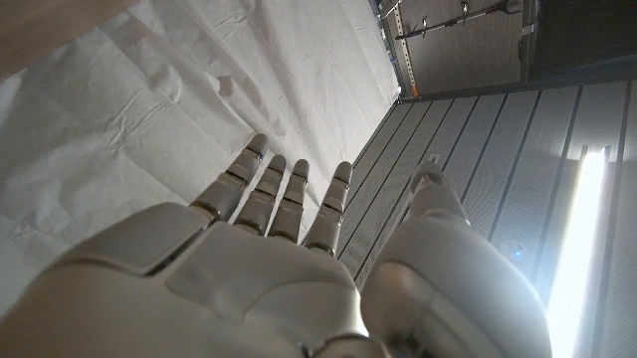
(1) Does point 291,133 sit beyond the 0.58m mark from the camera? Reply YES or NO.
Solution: YES
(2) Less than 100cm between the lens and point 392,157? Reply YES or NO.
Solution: NO
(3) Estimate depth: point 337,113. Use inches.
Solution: 39.9in
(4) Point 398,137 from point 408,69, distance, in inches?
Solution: 26.2in
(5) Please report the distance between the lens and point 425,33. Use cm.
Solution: 191.8cm
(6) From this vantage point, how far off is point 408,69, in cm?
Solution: 221.7cm
